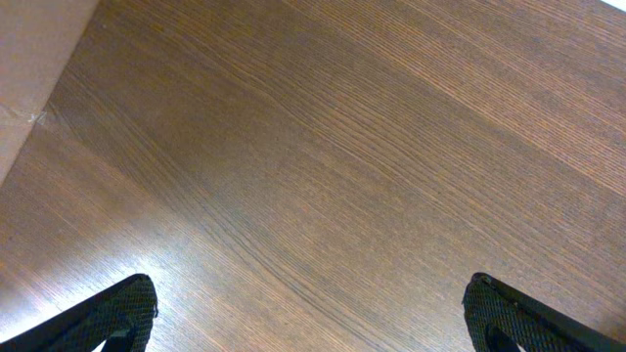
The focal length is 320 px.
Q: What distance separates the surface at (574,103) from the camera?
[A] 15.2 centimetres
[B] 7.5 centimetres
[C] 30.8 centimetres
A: C
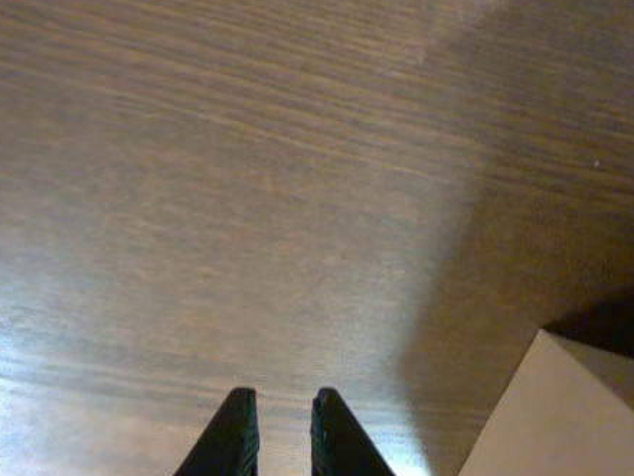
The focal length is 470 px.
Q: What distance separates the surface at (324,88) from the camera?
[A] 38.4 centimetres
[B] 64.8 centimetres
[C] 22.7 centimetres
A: C
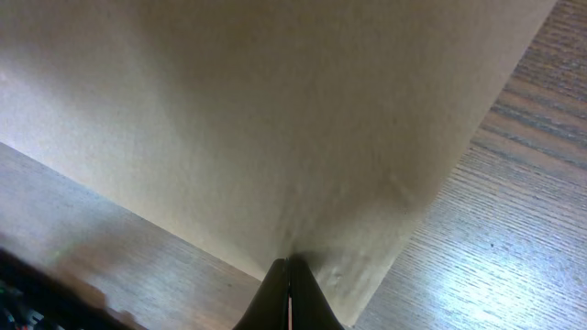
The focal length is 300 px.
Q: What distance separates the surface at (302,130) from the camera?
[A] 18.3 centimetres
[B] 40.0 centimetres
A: A
